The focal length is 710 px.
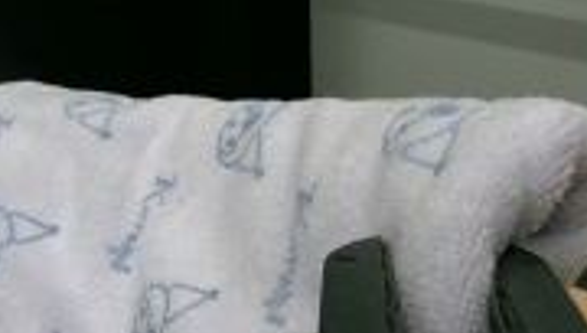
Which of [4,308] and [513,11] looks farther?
[513,11]

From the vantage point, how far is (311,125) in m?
0.152

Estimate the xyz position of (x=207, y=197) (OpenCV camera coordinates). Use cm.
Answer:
(-1.8, 0.7, 15.6)

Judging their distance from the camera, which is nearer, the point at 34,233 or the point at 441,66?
the point at 34,233

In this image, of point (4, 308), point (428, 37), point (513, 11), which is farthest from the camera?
point (428, 37)

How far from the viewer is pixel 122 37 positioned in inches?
46.65

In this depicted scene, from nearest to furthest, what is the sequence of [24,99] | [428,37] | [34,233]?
1. [34,233]
2. [24,99]
3. [428,37]

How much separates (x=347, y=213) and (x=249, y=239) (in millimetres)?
25

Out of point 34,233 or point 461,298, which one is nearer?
point 461,298

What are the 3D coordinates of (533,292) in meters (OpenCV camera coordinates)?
(0.030, 0.016, 0.085)

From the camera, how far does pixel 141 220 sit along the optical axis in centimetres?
15.9

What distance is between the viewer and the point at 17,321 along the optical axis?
139 mm

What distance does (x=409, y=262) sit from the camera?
97mm

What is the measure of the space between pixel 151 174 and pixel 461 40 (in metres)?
1.327

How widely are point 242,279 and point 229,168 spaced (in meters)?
0.036

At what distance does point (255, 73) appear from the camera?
139.5 cm

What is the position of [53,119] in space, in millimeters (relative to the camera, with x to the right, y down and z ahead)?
(-59, -11, 186)

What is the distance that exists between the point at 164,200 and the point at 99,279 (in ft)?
0.074

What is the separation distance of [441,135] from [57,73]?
1.079 m

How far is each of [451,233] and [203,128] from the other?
0.090 meters

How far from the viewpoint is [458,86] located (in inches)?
57.57

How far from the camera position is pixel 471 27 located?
1.396m

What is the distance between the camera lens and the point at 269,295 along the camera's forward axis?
124mm
